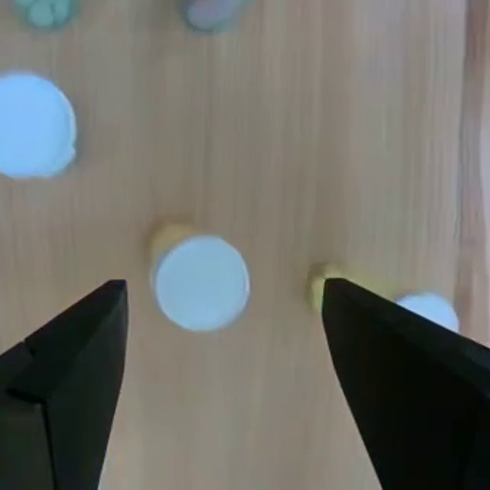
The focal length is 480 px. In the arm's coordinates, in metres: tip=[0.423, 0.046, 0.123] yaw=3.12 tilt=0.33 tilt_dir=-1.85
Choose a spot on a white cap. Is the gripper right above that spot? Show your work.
White cap: pixel (21, 114)
Where the gripper would land: (224, 288)
Error right in the image ≈ -0.052 m
Error up in the image ≈ 0.045 m
Image right, in the arm's axes = (cos(yaw), sin(yaw)) = (cos(3.12), sin(3.12)) = (-1.000, 0.022)
Image up, in the arm's axes = (-sin(yaw), cos(yaw)) = (-0.022, -1.000)
Move = error right * image right + error up * image up = -0.052 * (-1.000, 0.022) + 0.045 * (-0.022, -1.000) = (0.051, -0.046) m
New position = tip + move = (0.423, 0.046) + (0.051, -0.046) = (0.474, 0.000) m
Length of the move = sqrt(0.051^2 + (-0.046)^2) = 0.069 m
Lined up (within 0.02 m)? 0.069 >= 0.02, so no
